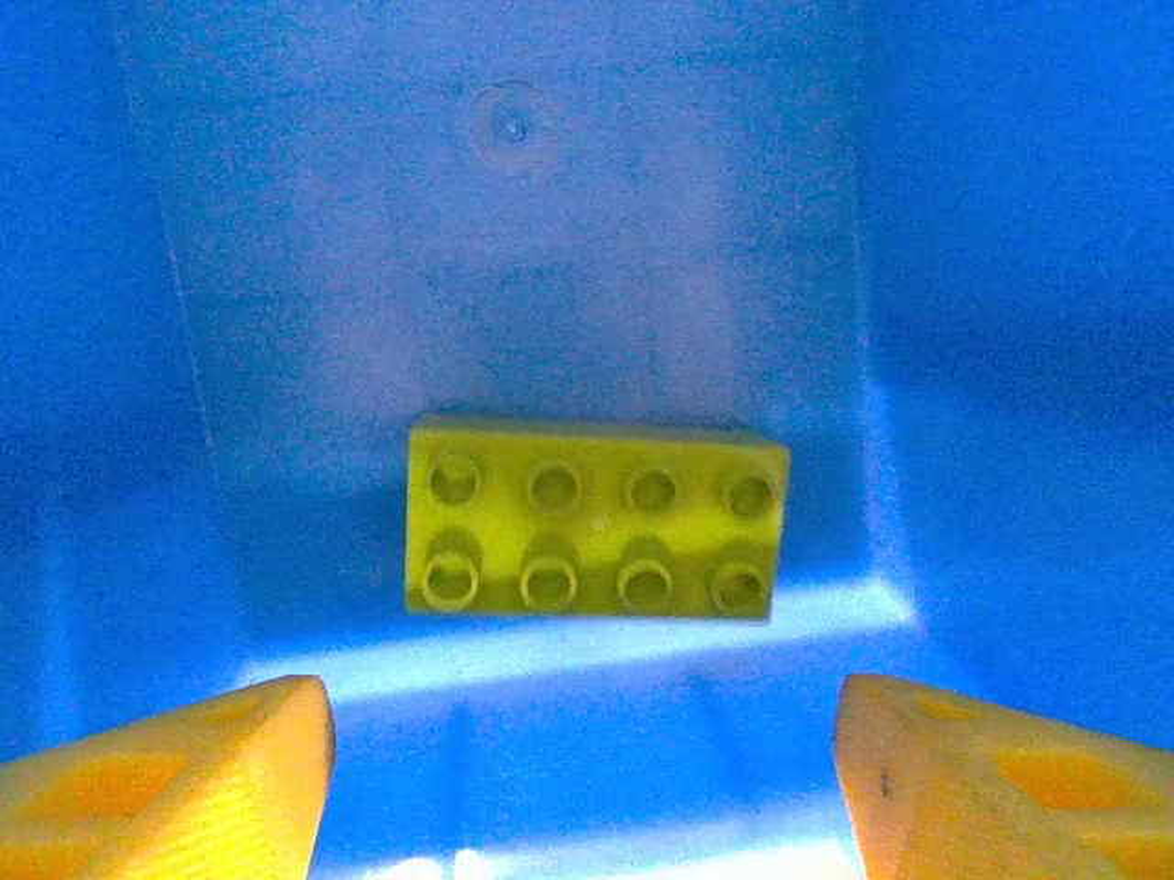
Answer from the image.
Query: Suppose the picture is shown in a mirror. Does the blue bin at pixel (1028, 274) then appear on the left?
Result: yes
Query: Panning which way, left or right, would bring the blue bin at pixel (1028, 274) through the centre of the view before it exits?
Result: right
